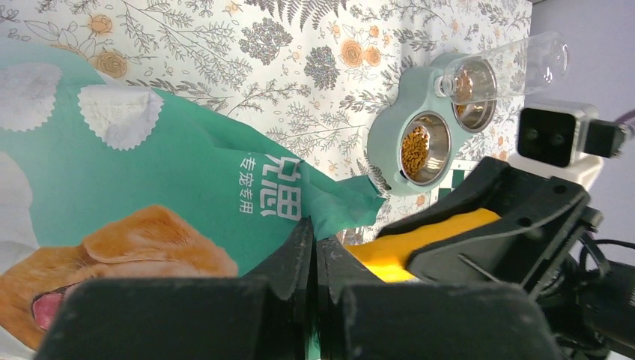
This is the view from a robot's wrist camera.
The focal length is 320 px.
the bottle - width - 6.8 cm
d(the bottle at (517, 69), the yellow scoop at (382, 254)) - 36.4 cm
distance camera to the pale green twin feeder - 48.0 cm
